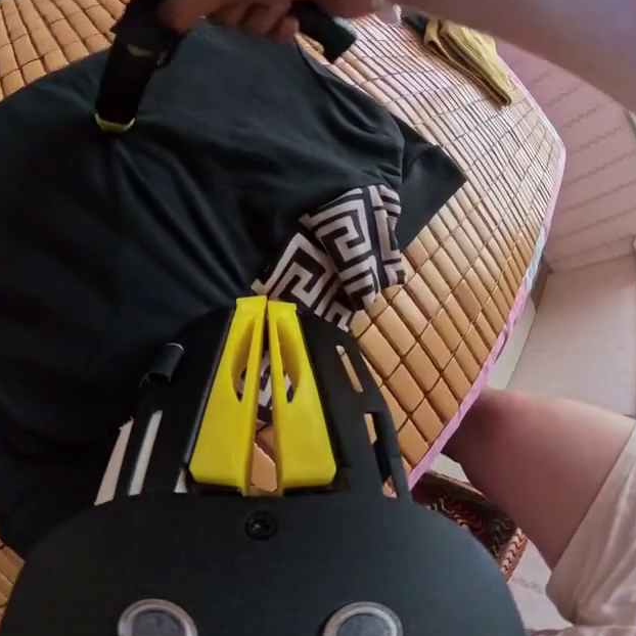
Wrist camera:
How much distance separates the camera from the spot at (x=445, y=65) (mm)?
522mm
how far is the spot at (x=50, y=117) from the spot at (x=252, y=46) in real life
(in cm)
27.3cm
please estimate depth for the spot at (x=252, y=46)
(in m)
0.276m
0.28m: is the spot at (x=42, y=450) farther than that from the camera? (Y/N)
N
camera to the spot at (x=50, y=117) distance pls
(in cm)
15.9cm
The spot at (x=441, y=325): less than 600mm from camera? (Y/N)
Y
